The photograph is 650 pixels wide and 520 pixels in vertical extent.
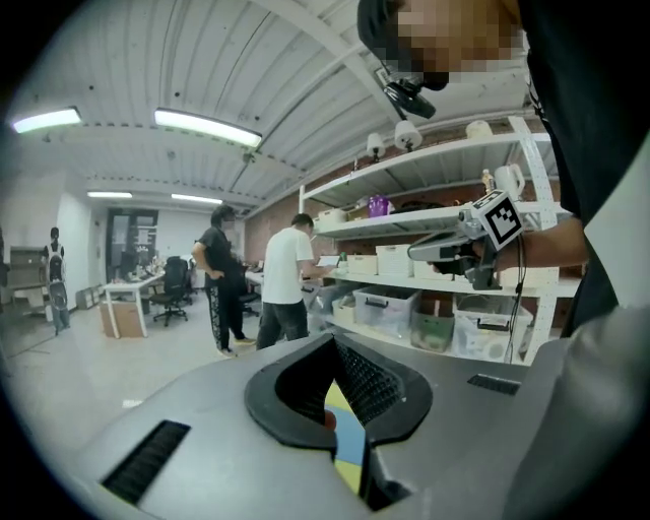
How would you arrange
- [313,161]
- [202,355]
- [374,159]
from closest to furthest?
1. [374,159]
2. [202,355]
3. [313,161]

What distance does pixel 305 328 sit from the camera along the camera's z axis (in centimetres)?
120.9

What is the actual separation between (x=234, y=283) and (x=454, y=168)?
2405 millimetres

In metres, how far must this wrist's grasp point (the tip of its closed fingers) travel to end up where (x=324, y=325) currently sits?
1.532

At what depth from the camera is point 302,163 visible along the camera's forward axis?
2.610 metres

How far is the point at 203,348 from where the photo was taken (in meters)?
1.461

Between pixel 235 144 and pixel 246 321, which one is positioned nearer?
pixel 235 144

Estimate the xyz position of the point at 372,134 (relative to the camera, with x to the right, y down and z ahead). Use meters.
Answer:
(0.382, -1.129, 1.137)

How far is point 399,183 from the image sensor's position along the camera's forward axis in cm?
129.8

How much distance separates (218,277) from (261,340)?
771mm

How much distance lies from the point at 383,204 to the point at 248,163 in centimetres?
197.1

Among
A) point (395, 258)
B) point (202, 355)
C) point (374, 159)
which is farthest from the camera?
point (202, 355)

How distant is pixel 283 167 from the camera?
2.643 meters

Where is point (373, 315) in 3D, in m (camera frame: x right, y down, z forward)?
(0.332, 0.433, 1.116)

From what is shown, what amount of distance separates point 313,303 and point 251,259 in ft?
13.129

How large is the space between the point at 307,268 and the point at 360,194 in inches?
41.88

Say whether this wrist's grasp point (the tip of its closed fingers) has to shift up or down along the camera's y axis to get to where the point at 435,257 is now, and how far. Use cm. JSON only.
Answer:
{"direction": "up", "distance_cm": 5.6}

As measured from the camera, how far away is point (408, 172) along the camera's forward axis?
1.077 m

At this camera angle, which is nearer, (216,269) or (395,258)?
(395,258)

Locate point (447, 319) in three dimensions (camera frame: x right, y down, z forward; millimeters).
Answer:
(646, 333, 693)

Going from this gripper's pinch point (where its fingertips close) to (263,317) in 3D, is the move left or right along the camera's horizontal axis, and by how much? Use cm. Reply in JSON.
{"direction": "left", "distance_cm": 60.8}

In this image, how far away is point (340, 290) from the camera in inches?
57.38

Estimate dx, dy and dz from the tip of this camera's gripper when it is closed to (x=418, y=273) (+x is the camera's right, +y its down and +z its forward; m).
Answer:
(0.557, 0.039, 0.785)

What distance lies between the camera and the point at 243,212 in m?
4.851

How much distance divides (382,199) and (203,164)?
3.338m

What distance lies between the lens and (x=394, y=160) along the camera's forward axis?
3.093 feet

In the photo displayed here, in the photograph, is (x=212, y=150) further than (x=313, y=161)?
No
